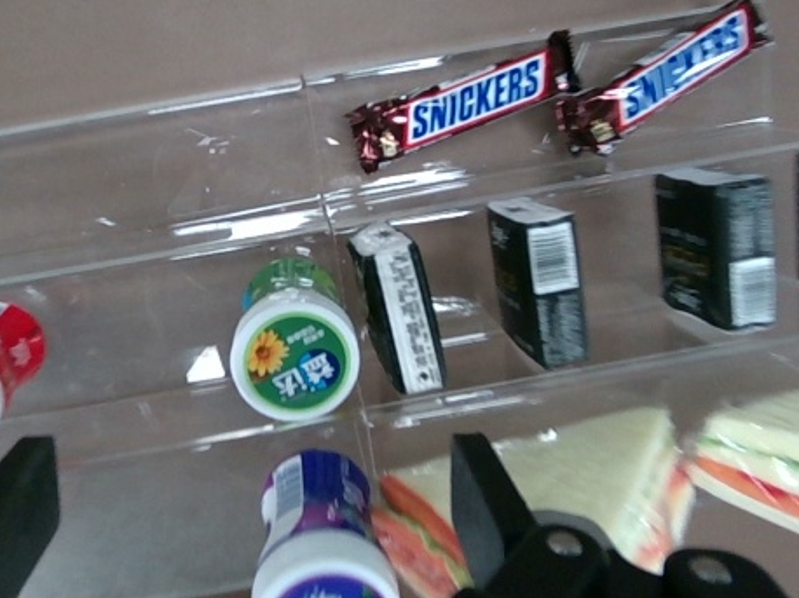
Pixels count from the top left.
### Which direction along each gripper axis, and how far, to get the fingertips on the purple gum, in cm?
1.6 right, then 8.2 down, then 6.9 forward

### Would moving the gripper 6 cm in its pointing direction leave it still before the green label? True or false?
true

### To get my fingers lined up with the green label, which way and how far do I move sideways, in cm?
0.6 right

